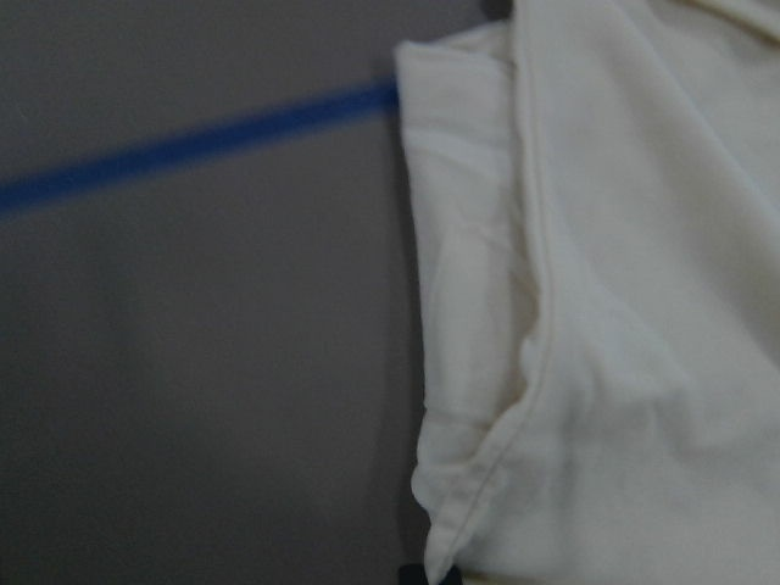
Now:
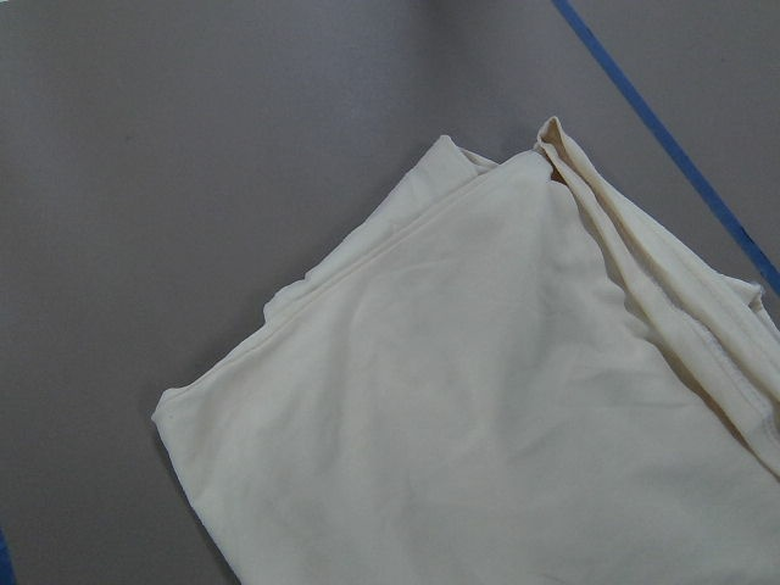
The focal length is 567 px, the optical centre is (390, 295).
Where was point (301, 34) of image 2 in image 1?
out of view
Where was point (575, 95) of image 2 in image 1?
out of view
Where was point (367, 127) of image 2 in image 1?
out of view
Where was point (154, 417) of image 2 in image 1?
out of view
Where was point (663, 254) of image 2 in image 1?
out of view
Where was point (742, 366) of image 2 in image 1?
out of view
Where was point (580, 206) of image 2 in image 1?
out of view
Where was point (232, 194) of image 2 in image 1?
out of view
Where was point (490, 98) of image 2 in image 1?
out of view
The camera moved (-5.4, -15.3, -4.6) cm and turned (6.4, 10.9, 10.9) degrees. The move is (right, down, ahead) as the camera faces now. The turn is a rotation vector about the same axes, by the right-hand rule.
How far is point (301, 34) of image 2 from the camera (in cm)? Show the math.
In image 1: out of view, so can't triangulate
Estimated depth ≈ 34.0 cm
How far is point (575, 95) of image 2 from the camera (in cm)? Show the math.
In image 1: out of view, so can't triangulate
Estimated depth ≈ 34.3 cm
